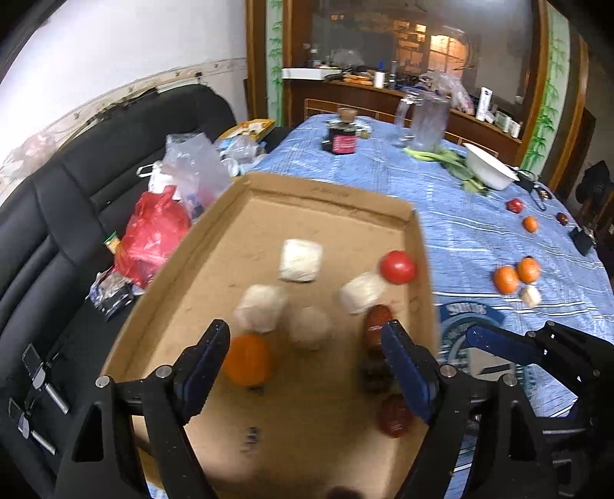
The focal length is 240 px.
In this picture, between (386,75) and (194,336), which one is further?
(386,75)

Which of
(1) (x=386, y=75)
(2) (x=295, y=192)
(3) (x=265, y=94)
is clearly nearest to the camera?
(2) (x=295, y=192)

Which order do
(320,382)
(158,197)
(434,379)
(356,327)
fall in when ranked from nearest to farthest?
1. (434,379)
2. (320,382)
3. (356,327)
4. (158,197)

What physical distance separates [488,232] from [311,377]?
32.9cm

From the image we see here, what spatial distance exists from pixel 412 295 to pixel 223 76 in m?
1.582

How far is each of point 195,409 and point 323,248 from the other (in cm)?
19.0

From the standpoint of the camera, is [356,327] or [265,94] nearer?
[356,327]

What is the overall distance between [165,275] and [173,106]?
3.417ft

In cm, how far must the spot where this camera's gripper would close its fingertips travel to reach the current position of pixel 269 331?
4.6

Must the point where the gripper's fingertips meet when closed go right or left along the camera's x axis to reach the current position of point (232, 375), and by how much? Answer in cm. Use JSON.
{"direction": "left", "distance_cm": 4.5}

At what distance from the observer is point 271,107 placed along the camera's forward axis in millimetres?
1276

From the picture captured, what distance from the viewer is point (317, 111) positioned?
3.395ft

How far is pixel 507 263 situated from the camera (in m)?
0.238

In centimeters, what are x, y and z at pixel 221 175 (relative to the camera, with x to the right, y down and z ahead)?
(-26.6, -26.3, 67.8)

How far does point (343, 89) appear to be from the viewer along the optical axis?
2.891 feet

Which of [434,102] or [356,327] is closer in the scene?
[356,327]

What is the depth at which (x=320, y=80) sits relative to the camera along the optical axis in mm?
889

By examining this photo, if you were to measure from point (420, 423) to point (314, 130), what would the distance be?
550 millimetres

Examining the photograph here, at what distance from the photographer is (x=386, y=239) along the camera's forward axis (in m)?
0.254

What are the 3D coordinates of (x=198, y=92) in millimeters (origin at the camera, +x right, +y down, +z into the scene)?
(-524, -806, 848)

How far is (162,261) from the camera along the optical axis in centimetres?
49.9

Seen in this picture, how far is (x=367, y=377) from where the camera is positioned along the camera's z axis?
0.141 meters

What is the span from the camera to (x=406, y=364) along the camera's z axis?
8.0 centimetres

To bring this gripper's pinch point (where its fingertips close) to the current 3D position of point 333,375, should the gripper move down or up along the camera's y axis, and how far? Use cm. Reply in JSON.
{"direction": "down", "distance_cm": 4.7}

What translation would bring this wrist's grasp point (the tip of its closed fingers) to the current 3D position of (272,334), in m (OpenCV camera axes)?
(-0.025, 0.022, 0.038)

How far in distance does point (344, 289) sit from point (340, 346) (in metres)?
0.043

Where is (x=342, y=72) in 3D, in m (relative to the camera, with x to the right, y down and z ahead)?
(0.186, -0.949, 0.920)
